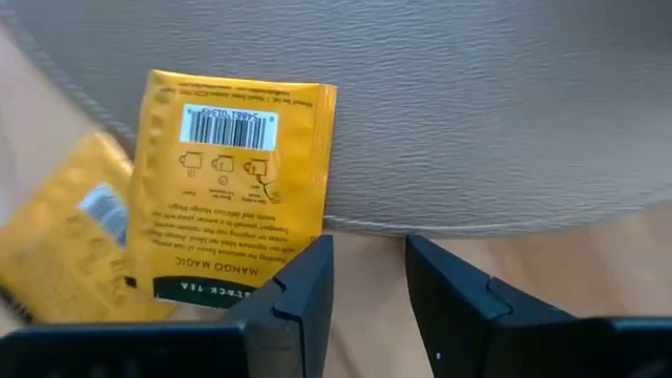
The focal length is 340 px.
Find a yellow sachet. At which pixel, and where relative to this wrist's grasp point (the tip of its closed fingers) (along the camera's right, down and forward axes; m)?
(232, 189), offset (-0.044, -0.019, -0.005)

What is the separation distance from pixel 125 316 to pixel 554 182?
0.143m

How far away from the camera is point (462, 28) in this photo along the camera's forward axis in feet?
0.341

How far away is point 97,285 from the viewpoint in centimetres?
11.1

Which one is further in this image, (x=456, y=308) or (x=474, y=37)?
(x=474, y=37)

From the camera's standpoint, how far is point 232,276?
0.341ft

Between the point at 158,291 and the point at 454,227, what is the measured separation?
97 mm

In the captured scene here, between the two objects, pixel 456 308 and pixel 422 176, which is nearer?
pixel 456 308

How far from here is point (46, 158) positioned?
0.124 meters

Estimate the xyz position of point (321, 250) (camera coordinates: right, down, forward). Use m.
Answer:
(-0.005, 0.016, 0.090)

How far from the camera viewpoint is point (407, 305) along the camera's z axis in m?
0.110

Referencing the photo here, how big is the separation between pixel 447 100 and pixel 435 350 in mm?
72

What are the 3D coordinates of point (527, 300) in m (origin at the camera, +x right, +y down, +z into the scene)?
(0.035, 0.021, 0.063)

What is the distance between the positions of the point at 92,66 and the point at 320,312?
0.119 metres

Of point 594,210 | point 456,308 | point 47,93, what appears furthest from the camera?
point 47,93

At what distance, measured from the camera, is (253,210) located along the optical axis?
104 millimetres

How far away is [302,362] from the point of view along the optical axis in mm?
60

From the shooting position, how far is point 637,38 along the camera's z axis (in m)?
0.098
